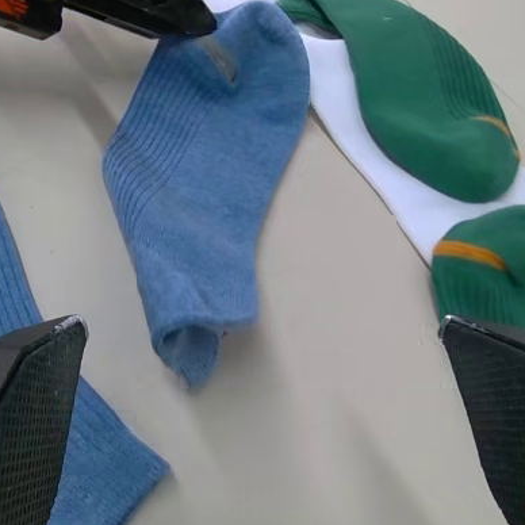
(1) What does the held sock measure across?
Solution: 73 millimetres
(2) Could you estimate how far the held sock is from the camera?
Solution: 226 millimetres
